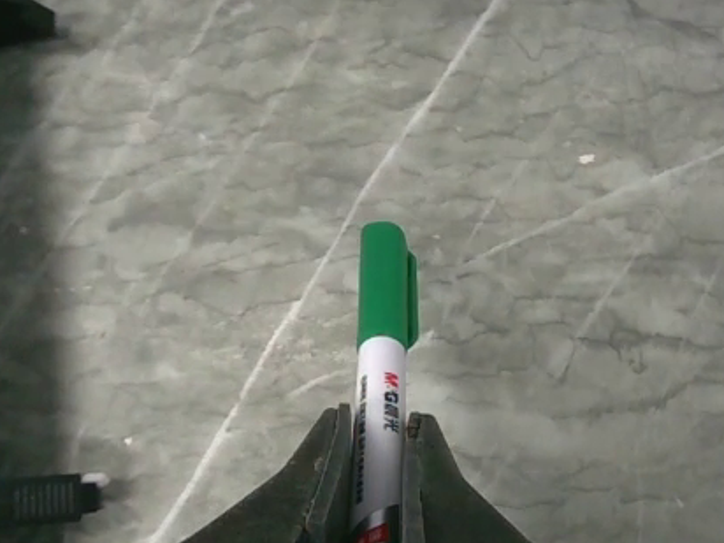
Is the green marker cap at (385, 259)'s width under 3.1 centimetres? yes
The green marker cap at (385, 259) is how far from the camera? 18.0 centimetres
